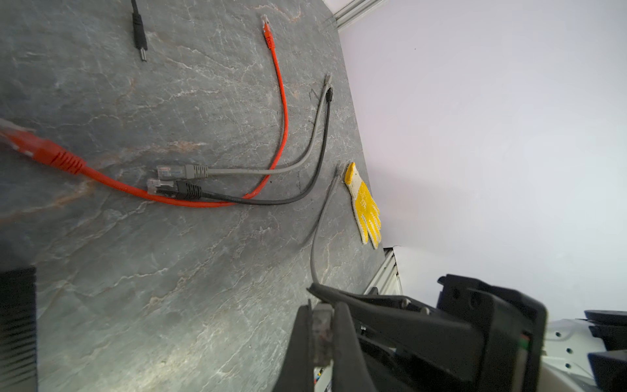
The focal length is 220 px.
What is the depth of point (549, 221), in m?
0.544
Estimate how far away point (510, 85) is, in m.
0.546
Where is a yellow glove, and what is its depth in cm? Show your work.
Position in the image: (364, 206)
Edges: (351, 162), (377, 247)
Size in the image = √((377 - 351)² + (247 - 162)²) = 89 px
Actual size ≈ 22.9 cm
Depth = focal length × actual size / size in the image = 220 × 22.9 / 89 = 56.6 cm
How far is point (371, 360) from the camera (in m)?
0.117
